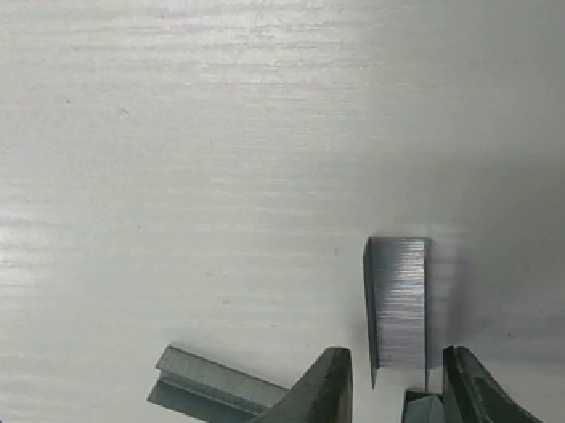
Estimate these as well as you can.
(1) Please verify whether the lens is less than 2.8 inches from the table at <129, 87>. Yes or no?
Solution: no
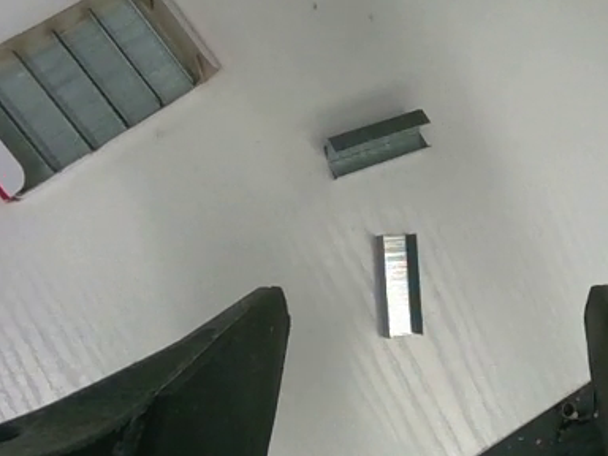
(2) Please verify whether the lens is less than 20 inches from the spot at <564, 87>. Yes or no?
Solution: yes
